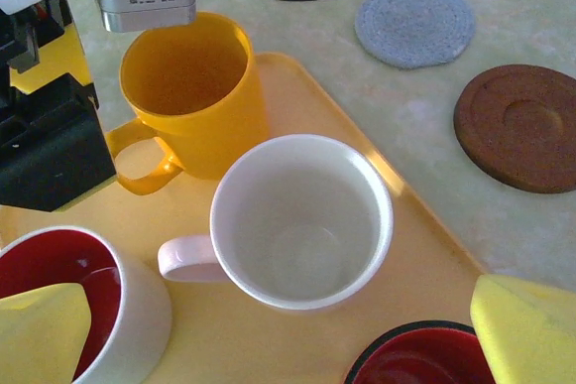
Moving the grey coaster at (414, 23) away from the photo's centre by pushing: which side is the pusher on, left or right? left
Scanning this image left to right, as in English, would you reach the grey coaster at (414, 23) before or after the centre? after
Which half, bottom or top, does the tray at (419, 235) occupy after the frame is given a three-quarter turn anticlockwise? bottom
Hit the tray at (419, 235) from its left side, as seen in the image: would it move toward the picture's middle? no
